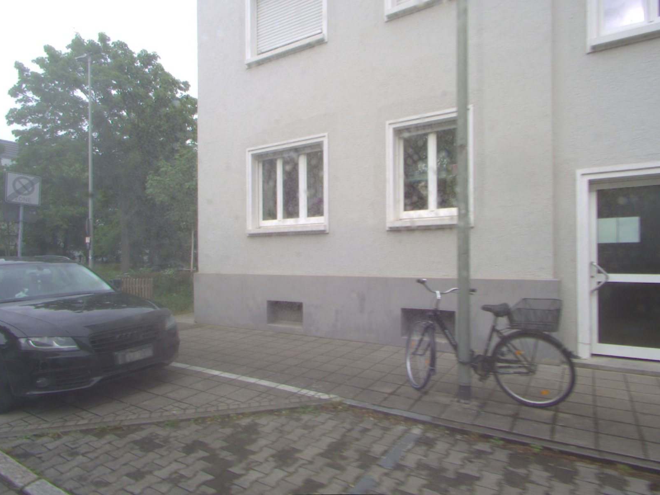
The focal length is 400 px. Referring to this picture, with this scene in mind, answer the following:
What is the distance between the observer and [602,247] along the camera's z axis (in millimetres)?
5024

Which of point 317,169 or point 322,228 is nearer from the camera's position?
point 322,228

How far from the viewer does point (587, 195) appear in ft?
16.2

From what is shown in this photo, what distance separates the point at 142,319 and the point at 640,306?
578 cm

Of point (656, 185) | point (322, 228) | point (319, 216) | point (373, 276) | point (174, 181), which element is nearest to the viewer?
point (656, 185)

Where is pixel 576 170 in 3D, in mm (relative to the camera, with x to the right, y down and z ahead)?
(3091, -926, 5016)

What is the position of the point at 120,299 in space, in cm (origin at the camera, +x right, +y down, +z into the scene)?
(-249, 59, 487)

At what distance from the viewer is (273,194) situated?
324 inches

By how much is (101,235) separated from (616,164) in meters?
32.9

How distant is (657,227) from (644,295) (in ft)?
2.61

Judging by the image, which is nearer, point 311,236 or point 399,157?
point 399,157

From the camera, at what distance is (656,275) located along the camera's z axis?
4.64 meters

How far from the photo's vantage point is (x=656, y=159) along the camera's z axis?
4.57 metres

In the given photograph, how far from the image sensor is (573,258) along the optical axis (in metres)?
5.00

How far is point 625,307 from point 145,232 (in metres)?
31.6

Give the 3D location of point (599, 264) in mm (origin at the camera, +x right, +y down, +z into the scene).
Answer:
(3380, 207, 5004)

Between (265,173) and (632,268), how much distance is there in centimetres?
626

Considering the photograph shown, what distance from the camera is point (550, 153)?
16.5 ft

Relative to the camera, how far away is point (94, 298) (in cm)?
465

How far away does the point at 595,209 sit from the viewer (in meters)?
5.03

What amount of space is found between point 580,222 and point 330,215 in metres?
3.61

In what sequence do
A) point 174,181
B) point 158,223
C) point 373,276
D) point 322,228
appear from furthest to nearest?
point 158,223, point 174,181, point 322,228, point 373,276
